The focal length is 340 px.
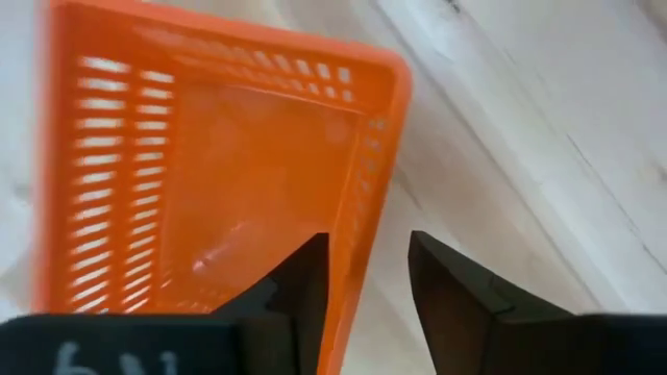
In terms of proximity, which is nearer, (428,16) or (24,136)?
(428,16)

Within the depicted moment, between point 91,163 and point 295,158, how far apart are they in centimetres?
8.5

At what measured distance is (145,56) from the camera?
14.0 centimetres

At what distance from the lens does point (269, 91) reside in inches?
6.31

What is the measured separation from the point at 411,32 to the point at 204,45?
0.299 feet

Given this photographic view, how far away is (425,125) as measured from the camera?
161 mm

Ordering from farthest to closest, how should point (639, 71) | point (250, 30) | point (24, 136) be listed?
point (24, 136), point (639, 71), point (250, 30)

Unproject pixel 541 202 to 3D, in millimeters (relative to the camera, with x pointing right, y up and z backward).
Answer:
(100, -7, -162)

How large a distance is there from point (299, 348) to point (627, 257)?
18.0 centimetres

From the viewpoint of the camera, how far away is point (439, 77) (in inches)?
6.17

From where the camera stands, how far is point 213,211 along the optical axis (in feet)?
0.579

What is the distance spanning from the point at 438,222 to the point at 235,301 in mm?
128

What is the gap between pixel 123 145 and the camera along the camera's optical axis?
0.145 metres

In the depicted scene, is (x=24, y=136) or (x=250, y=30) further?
(x=24, y=136)

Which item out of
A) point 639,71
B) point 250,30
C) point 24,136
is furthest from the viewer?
point 24,136

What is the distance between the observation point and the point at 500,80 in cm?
15.4

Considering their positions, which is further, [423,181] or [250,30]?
[423,181]

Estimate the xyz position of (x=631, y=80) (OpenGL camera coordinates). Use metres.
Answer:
(0.132, 0.048, -0.148)

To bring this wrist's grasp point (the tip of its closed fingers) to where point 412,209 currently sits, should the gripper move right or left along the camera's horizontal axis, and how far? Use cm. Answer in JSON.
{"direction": "right", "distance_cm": 2.8}

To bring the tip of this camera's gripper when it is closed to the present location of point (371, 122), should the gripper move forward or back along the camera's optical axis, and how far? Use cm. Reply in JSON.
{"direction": "forward", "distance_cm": 3.9}

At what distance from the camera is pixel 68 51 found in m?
0.115

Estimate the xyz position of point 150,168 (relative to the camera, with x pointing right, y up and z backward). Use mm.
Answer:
(-89, 10, -162)

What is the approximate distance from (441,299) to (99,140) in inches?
5.50

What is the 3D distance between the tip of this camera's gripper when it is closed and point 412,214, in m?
0.068

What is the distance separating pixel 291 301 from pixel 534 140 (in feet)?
0.480

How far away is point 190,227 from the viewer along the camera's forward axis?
179mm

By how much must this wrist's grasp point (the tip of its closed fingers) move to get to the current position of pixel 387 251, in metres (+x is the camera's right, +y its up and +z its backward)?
(0.017, -0.014, -0.066)
